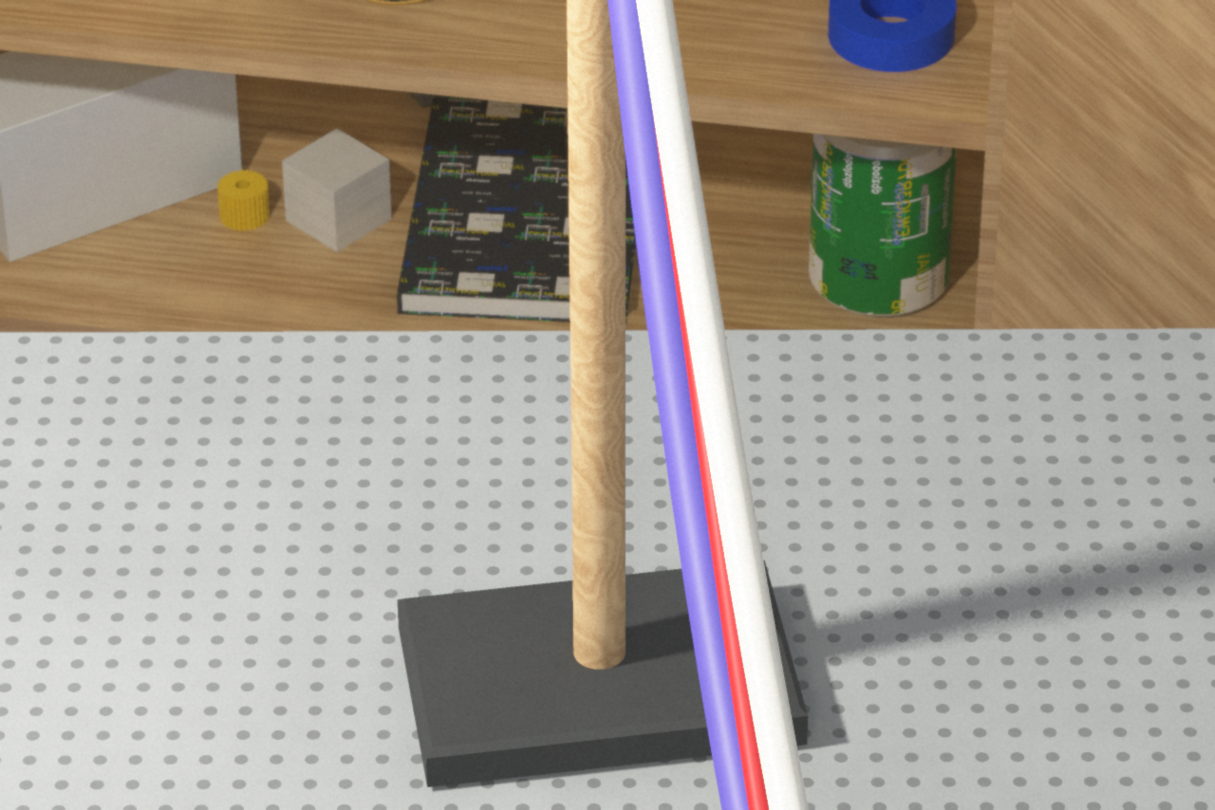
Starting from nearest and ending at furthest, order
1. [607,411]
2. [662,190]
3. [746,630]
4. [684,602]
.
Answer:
[746,630], [662,190], [607,411], [684,602]

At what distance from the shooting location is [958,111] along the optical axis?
2.183 m

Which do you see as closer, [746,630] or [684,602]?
[746,630]

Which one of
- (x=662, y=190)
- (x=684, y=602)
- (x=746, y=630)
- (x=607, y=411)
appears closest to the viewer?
(x=746, y=630)

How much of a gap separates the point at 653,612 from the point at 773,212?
1.169 m

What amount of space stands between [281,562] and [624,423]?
0.152 m

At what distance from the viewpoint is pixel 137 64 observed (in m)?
2.391

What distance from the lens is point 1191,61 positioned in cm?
199.8

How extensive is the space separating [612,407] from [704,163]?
1.274m

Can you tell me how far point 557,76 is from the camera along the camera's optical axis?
2.207 metres

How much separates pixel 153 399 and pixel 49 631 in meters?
0.106

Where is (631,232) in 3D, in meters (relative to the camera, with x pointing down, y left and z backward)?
(-0.091, -0.013, -2.394)

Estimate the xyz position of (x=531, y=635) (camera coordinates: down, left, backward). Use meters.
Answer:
(0.065, 0.021, -1.269)

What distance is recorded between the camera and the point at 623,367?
1195 mm

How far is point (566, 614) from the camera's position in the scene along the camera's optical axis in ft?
4.186

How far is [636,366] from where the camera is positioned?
4.544 feet

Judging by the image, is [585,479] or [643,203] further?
[585,479]

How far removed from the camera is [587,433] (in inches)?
47.42

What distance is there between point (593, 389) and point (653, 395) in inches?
7.13

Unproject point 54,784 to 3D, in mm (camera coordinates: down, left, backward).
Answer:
(105, 152, -1245)

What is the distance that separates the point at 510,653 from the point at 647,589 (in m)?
0.047

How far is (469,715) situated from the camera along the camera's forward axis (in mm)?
1244
